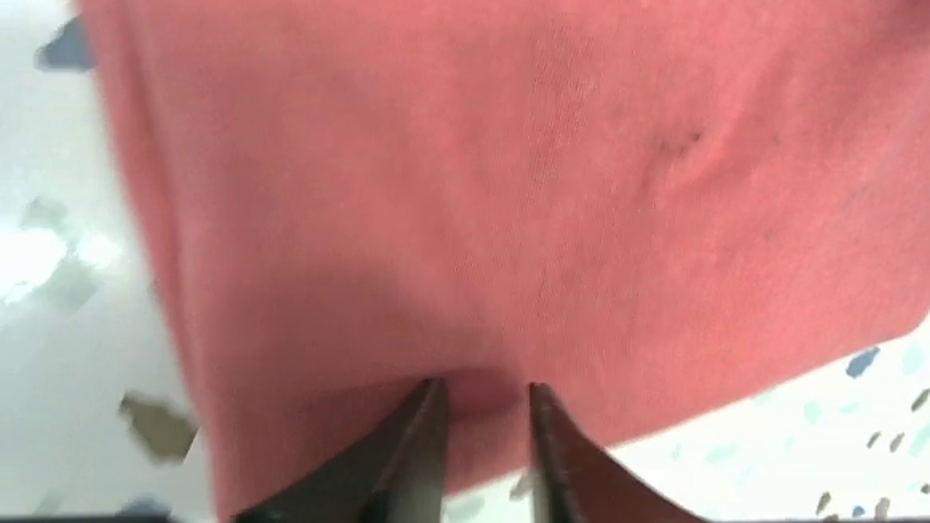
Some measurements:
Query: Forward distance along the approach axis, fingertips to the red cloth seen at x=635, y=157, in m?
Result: About 0.041 meters
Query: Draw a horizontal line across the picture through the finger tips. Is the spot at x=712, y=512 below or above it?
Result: Below
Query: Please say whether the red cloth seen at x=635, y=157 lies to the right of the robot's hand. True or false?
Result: True
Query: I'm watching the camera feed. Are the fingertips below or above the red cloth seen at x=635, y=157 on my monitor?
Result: Below
